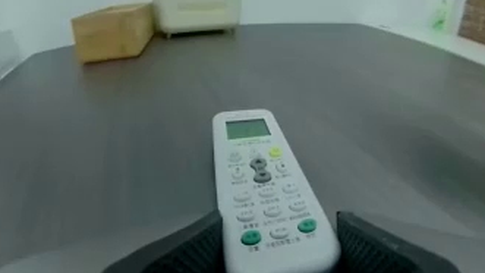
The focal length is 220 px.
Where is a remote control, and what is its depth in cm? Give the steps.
Position in the image: (264, 194)
Edge pixels: (217, 207), (314, 194)
Apparent size = sqrt((314 - 217)^2 + (207 - 194)^2) = 98 px
Physical size: about 4.6 cm
Distance from the camera = focal length * physical size / apparent size = 220 * 4.6 / 98 = 10.3 cm
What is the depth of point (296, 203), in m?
0.10
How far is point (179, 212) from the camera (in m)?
0.12
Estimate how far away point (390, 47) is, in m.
0.56
